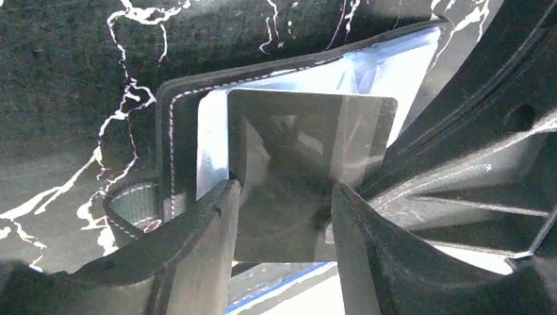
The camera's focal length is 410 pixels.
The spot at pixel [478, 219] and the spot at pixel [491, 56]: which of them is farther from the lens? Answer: the spot at pixel [478, 219]
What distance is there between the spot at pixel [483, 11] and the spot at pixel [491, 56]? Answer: about 0.101 m
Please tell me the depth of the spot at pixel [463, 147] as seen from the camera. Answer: about 0.132 m
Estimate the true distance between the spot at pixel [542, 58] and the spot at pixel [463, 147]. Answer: about 0.035 m
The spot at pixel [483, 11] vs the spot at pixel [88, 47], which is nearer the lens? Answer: the spot at pixel [88, 47]
